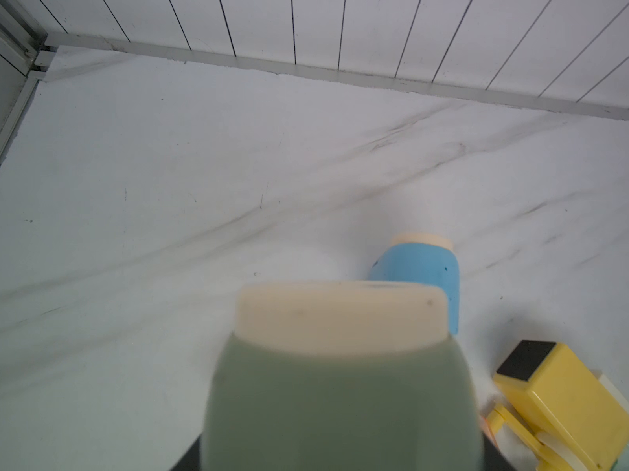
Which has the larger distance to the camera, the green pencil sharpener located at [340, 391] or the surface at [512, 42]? the surface at [512, 42]
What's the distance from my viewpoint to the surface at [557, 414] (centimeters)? approx. 18.4 cm
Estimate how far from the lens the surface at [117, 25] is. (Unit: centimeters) approx. 32.6 cm
